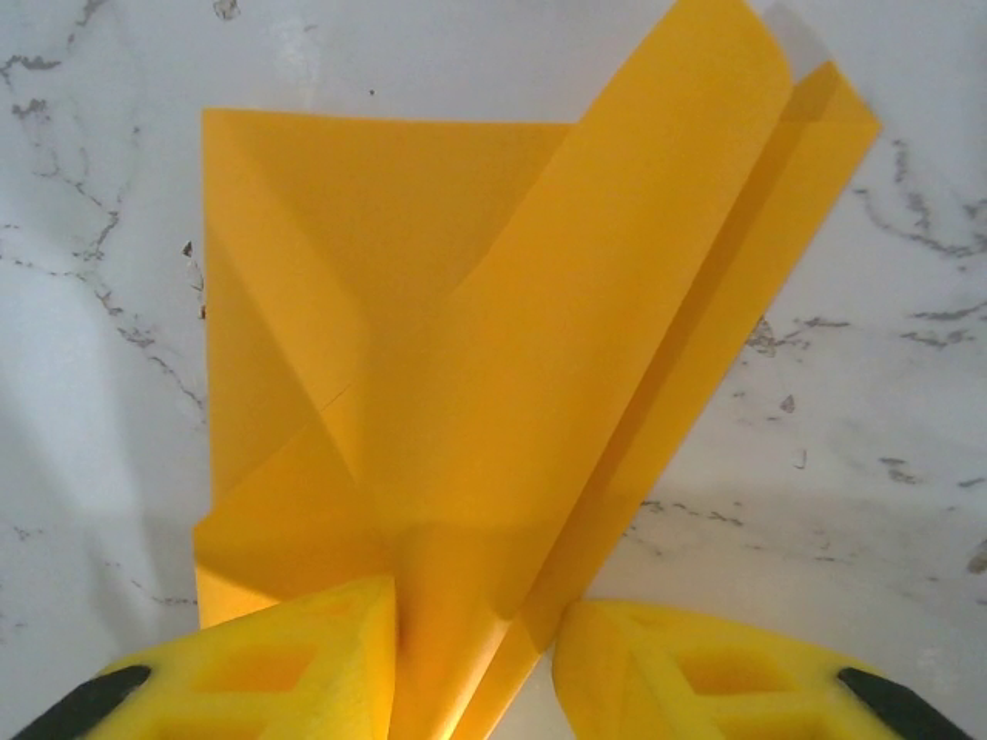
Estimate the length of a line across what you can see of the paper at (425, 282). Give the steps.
True span ≈ 8.1 cm
Opposite edges: (205, 142), (677, 443)
Span in pixels = √((677 - 205)² + (443 - 142)²) = 560 px
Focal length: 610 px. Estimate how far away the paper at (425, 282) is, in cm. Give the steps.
Distance from the camera = focal length · true span / span in pixels = 610 · 8.1 / 560 = 8.8 cm
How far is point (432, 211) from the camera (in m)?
0.08
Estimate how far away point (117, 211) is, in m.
0.10
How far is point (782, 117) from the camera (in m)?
0.07
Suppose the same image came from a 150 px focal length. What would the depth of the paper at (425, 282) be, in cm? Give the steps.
Distance from the camera = focal length · true span / span in pixels = 150 · 8.1 / 560 = 2.2 cm
